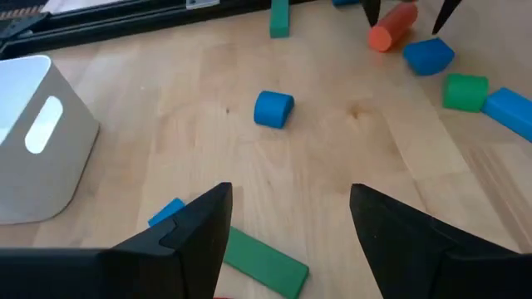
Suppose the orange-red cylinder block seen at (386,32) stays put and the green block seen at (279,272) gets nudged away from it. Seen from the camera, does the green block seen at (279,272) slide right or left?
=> left
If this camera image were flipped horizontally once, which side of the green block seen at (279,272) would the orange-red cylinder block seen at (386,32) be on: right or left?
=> left
